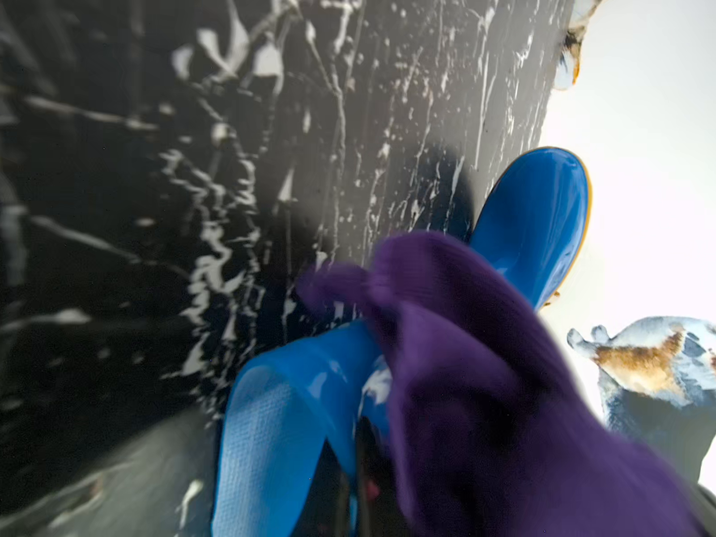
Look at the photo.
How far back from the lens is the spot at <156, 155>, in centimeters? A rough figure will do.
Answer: roughly 6 cm
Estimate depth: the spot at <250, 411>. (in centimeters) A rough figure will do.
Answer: roughly 10 cm
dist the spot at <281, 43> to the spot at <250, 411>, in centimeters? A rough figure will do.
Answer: roughly 11 cm
